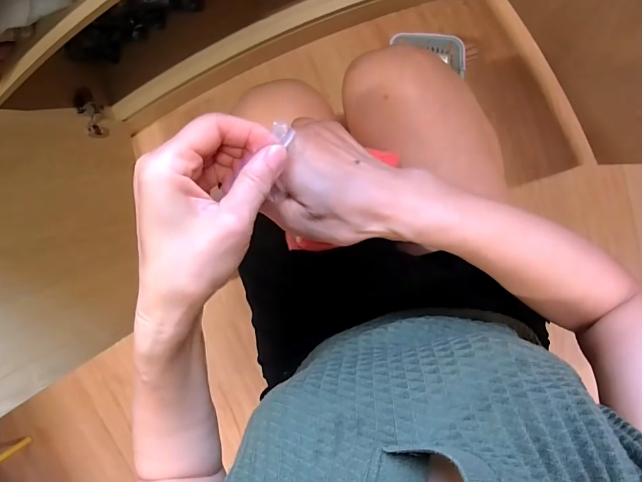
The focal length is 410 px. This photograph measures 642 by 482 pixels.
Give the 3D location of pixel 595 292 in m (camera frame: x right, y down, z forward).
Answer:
(0.202, 0.031, 0.254)

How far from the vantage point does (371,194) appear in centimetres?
26.3

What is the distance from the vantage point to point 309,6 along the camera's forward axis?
2.179 feet

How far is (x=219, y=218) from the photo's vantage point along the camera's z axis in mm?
210

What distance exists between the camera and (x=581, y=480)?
14.6cm

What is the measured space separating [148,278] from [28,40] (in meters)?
0.435

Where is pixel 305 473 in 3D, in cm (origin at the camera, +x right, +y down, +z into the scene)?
(-0.8, 12.8, 20.3)

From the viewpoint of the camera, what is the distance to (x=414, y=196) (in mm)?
267

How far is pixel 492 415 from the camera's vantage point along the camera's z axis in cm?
20.2

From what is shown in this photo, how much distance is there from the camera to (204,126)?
216 millimetres

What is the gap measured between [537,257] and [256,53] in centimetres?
64.3

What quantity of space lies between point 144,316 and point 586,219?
2.482 feet

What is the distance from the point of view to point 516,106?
681 millimetres

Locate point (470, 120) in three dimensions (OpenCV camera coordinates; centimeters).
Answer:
(13.9, -11.6, 36.0)

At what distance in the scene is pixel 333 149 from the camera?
0.275 metres
